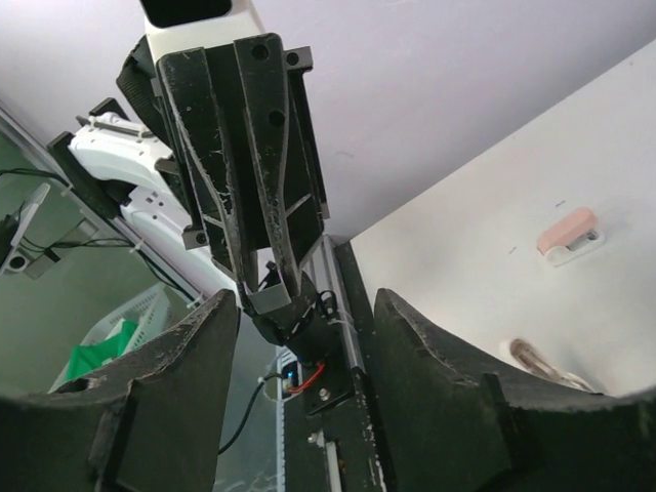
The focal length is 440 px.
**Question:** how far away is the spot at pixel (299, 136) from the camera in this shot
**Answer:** Approximately 8.3 in

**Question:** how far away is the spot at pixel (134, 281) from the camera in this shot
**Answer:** Approximately 48.5 in

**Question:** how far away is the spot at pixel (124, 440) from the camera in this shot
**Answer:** Approximately 2.1 in

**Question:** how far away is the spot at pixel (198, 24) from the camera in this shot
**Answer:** Approximately 8.4 in

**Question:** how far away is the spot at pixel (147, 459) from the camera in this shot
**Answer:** Approximately 2.4 in

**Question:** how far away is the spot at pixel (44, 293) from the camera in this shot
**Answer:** Approximately 48.8 in

